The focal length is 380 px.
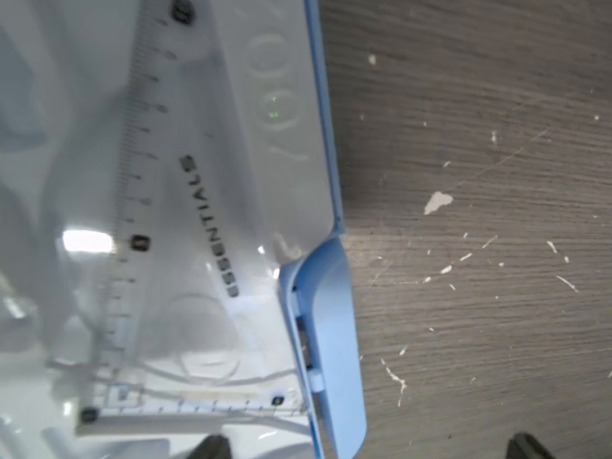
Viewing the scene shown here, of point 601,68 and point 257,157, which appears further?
point 601,68

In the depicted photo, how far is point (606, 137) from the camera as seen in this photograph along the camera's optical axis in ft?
0.439

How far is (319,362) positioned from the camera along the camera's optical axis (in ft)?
0.381

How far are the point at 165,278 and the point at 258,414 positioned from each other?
55 millimetres

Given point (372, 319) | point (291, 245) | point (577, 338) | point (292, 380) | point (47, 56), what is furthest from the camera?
point (577, 338)

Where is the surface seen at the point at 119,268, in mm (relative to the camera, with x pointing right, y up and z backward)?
(-42, -9, -93)

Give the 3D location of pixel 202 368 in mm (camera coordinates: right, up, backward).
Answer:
(-28, -37, -110)

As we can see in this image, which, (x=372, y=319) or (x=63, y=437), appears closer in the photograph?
(x=63, y=437)

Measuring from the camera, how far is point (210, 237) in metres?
0.094

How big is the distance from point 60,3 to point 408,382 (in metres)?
0.160

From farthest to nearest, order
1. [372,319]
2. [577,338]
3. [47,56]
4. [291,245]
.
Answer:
[577,338]
[372,319]
[291,245]
[47,56]

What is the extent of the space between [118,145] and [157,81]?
1.4 cm

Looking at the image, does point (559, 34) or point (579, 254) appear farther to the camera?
point (579, 254)

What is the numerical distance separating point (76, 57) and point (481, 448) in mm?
242

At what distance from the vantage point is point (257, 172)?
0.087 metres

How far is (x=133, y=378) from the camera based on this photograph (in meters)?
0.106

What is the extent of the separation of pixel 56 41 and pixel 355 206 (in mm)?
79

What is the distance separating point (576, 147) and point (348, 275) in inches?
4.05

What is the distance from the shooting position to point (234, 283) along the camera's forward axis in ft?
0.328

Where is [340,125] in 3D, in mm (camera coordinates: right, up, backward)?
(11, 28, -109)

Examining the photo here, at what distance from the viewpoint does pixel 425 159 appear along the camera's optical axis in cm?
12.0

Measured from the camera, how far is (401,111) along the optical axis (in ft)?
0.366

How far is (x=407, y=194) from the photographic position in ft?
0.405
